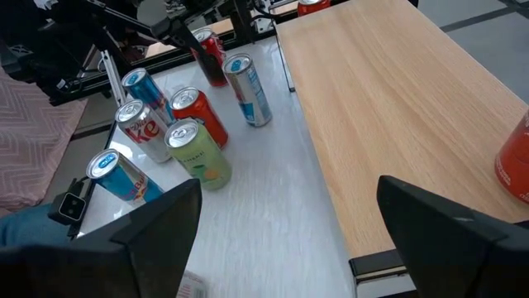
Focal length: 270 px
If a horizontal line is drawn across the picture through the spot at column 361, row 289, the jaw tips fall above it.
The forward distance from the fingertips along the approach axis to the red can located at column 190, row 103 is 0.336 m.
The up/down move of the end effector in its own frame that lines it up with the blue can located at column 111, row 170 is 0.103 m down.
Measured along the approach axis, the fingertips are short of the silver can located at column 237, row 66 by 0.359 m.
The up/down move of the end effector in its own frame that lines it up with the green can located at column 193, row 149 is 0.081 m down.
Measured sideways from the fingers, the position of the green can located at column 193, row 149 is 0.115 m left.
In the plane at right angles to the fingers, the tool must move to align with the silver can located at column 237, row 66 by 0.056 m left and 0.029 m up.
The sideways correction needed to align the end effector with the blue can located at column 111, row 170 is 0.228 m left.
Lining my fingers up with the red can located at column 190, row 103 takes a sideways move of 0.132 m left.
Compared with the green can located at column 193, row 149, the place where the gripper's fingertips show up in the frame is lower.
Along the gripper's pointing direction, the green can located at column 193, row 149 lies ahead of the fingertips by 0.268 m.
